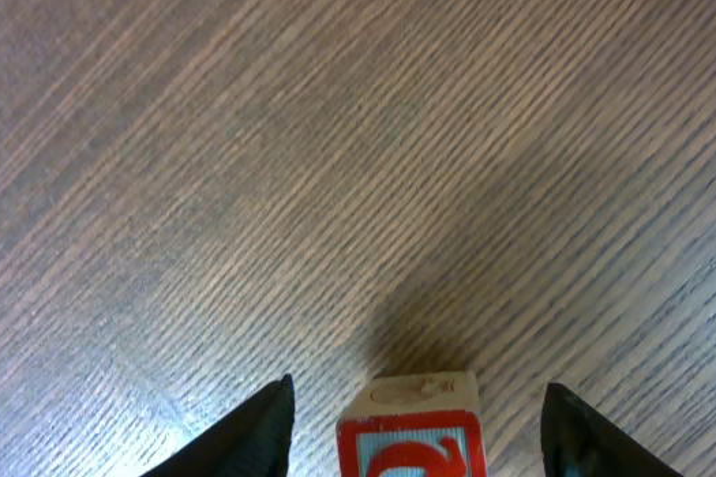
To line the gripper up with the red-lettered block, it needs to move 1 mm to the left.
